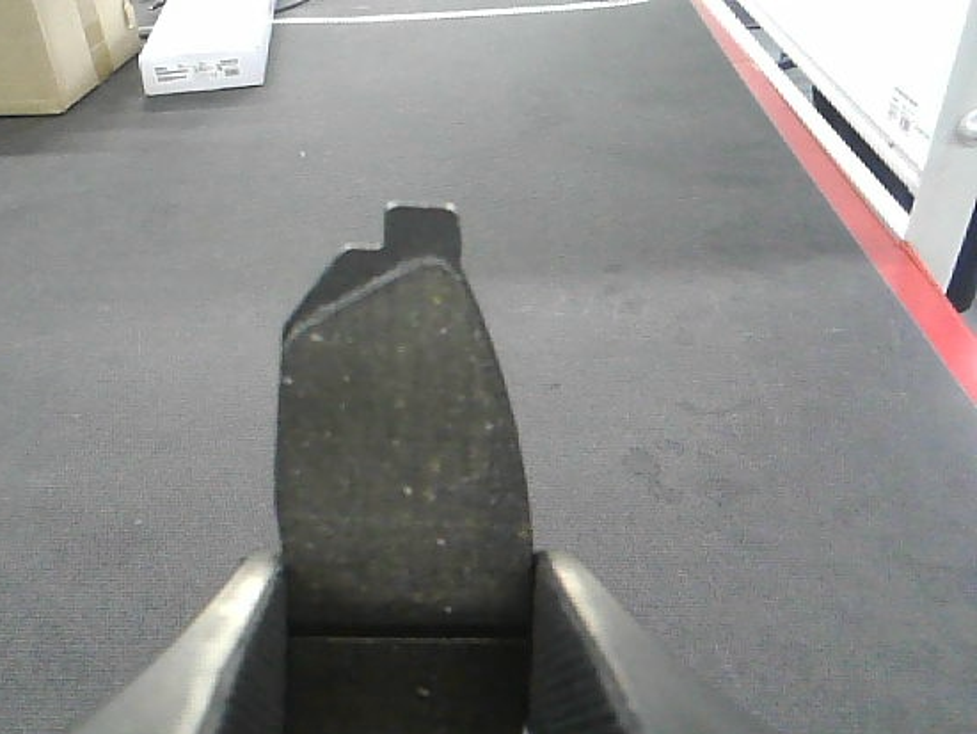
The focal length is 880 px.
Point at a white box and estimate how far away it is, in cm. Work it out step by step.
Pixel: (205, 45)
Edges: (144, 47), (267, 47)
Span in the image = 267 - 144 = 123 px
Physical span ~ 14.1 cm
Depth = focal length * physical span / span in the image = 880 * 14.1 / 123 = 100.9 cm
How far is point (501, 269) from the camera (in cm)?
65.1
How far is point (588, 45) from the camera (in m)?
1.052
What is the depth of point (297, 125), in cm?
92.0
